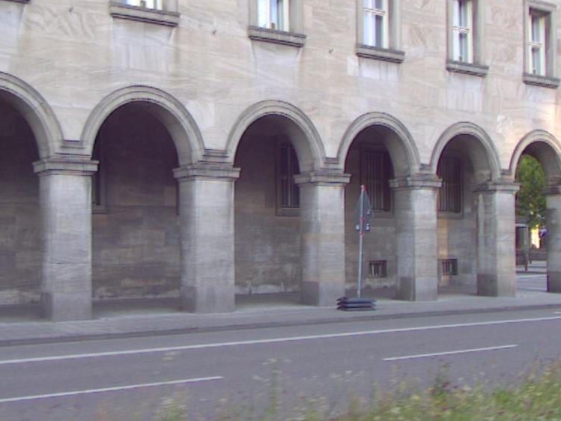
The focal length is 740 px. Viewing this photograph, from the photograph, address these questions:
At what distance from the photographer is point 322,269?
19.8 meters

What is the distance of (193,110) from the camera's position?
17294mm

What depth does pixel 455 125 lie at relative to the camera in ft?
76.6

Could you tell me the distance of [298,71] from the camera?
764 inches

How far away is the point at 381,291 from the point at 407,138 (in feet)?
14.0

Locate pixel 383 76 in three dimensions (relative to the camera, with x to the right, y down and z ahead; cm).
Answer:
(271, -355, 2145)

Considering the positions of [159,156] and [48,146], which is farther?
[159,156]

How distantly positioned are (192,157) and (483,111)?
35.3 ft

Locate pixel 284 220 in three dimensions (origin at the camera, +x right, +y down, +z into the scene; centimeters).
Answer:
(7, 31, 2354)

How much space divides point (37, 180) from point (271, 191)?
30.6 feet

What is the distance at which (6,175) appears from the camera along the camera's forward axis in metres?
17.6

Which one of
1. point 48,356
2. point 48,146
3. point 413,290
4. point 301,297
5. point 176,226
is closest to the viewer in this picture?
point 48,356

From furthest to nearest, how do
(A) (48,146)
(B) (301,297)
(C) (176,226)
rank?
(B) (301,297)
(C) (176,226)
(A) (48,146)

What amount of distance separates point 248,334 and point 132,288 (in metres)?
7.42

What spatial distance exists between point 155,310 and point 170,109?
4468 millimetres

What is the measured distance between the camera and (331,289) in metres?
20.0

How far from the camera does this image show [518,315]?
1731 cm

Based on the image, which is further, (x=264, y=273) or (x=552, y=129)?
(x=552, y=129)

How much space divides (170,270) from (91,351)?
9.88 m

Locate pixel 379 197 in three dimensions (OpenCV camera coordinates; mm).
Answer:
(3257, -420, 26490)

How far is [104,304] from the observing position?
1683 cm

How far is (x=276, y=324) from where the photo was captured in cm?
1503

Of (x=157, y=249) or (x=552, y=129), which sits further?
(x=552, y=129)
